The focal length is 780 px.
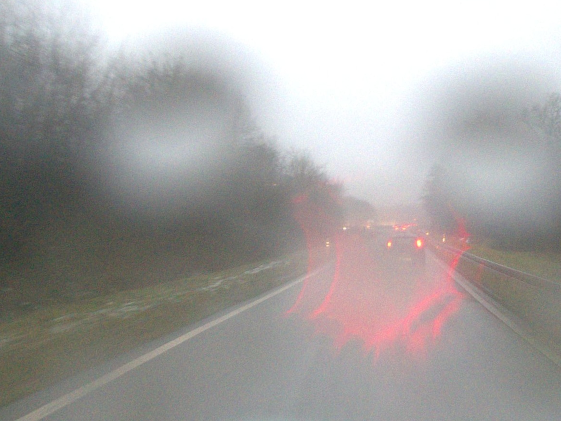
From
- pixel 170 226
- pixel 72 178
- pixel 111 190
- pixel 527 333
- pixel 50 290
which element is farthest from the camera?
pixel 170 226

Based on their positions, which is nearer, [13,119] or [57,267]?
[57,267]

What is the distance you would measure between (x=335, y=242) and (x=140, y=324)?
32448 millimetres

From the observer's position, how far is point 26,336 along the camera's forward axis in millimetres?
11491

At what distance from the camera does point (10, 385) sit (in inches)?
319

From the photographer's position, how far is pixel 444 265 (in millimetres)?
29267

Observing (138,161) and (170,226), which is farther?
(170,226)

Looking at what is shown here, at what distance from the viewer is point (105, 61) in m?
29.9

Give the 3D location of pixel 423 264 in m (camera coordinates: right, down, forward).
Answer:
(5.43, 1.97, 29.30)

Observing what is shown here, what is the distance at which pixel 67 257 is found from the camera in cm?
2567

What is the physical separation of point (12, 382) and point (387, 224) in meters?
22.6

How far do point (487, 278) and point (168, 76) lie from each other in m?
18.1

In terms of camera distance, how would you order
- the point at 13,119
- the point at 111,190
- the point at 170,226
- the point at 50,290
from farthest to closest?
the point at 170,226
the point at 111,190
the point at 13,119
the point at 50,290

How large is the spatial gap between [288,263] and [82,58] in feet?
40.8

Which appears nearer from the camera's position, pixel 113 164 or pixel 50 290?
pixel 50 290

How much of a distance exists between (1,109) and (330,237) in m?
26.2

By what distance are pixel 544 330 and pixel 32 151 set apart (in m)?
16.5

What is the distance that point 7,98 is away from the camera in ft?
74.4

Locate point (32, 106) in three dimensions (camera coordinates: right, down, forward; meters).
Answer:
(-7.41, -2.97, 23.63)

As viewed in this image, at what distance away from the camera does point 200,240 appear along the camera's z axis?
3830 centimetres

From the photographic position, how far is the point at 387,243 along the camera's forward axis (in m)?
29.6

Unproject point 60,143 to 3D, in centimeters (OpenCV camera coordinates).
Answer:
(-664, -193, 2379)

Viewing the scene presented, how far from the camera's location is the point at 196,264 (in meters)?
36.5
